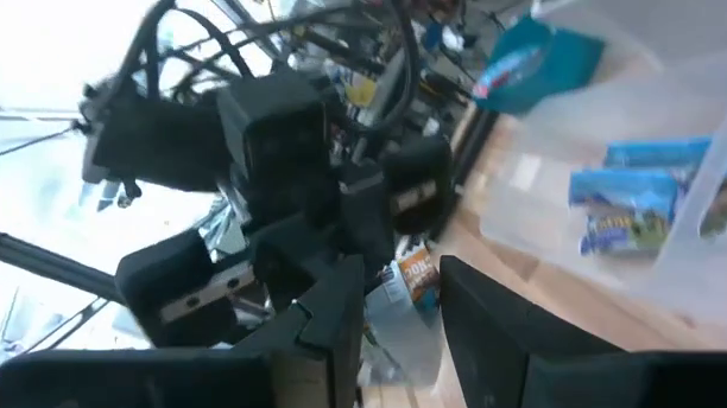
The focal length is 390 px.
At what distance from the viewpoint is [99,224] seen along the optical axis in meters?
3.43

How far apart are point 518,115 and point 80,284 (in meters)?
0.77

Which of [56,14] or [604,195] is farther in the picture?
[56,14]

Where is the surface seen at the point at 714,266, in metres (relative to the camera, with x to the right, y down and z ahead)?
(0.183, 0.033, 0.198)

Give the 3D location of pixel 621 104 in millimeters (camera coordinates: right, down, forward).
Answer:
(201, -77, 295)

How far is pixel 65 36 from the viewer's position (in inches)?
110.43

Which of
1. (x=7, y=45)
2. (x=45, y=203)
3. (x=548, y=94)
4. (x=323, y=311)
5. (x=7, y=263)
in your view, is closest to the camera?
(x=323, y=311)

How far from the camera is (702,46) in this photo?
264mm

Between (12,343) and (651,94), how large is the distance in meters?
4.07

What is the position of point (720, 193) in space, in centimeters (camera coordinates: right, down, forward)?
(21.7, -0.6, 23.0)

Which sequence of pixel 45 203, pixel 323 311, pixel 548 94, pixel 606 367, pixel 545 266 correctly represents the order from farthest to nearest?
1. pixel 45 203
2. pixel 548 94
3. pixel 545 266
4. pixel 323 311
5. pixel 606 367

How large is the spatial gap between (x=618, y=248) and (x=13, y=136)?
3785 millimetres

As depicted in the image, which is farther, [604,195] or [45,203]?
[45,203]

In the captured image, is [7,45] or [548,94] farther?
[7,45]

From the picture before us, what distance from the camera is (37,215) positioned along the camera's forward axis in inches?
122.02

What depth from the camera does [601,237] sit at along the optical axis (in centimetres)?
30.1

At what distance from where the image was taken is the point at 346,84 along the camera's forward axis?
141.6cm

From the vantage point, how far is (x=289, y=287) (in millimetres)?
191

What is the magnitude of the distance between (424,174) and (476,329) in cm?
17.2

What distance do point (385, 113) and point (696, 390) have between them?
1152 millimetres

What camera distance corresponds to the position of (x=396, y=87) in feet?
3.70

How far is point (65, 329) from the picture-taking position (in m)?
2.99
